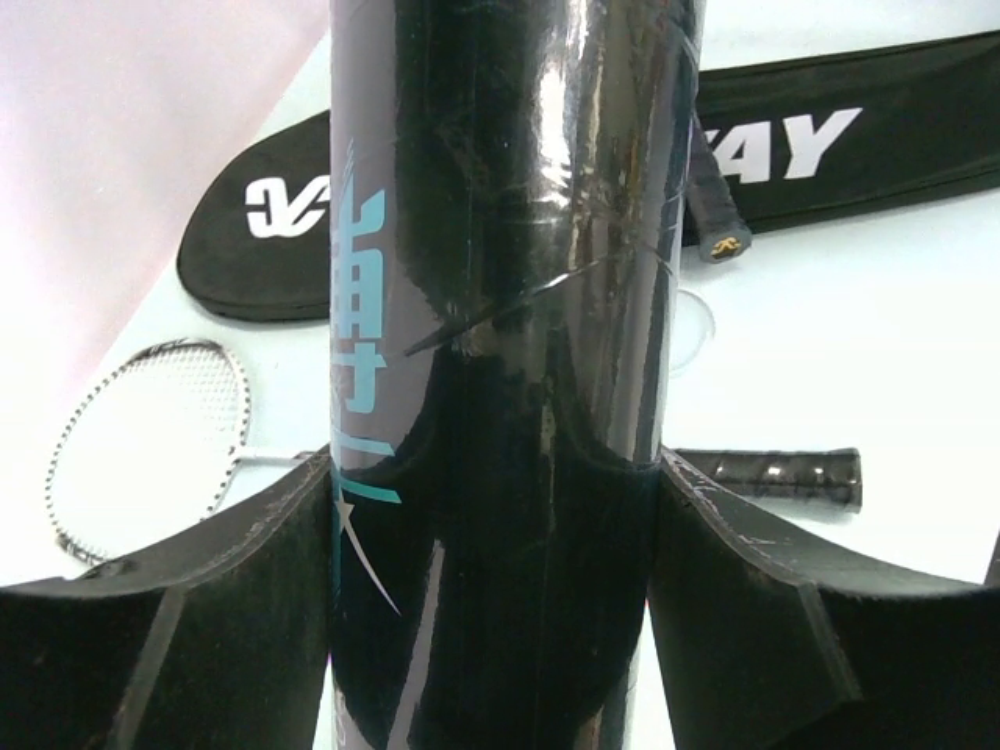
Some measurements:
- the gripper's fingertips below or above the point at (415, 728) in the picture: above
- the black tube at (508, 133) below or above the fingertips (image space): above
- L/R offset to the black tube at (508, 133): right by 0.2 cm
